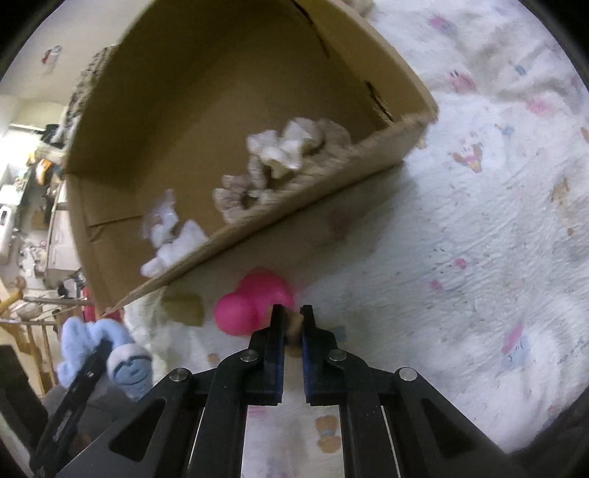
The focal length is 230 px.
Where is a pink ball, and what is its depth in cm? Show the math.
Position in the image: (236, 312)
Endpoints: (232, 292), (239, 335)
Span in pixels = sqrt((239 - 232)**2 + (335 - 292)**2) = 44 px
Real span ~ 2.6 cm
Distance from the camera = focal length * real span / span in pixels = 230 * 2.6 / 44 = 13.6 cm
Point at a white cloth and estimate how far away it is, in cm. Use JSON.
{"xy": [440, 267], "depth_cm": 9.2}
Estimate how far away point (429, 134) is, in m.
0.111
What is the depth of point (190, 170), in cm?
19.2
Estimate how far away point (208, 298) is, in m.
0.192
